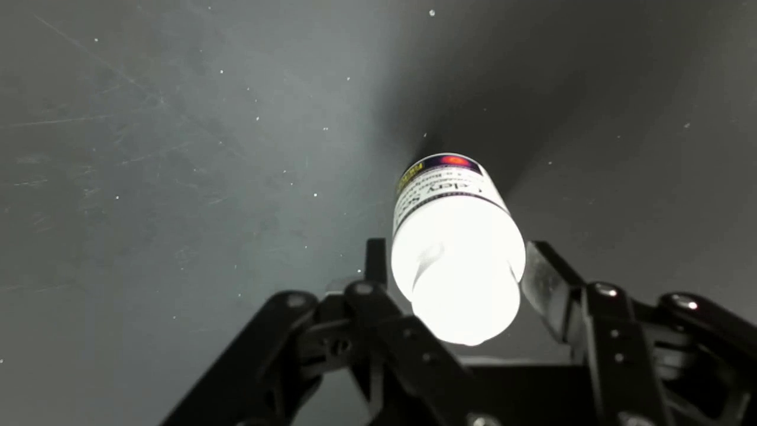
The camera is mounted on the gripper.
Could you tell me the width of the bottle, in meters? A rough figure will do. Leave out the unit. 0.05
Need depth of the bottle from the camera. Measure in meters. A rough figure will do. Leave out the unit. 0.17
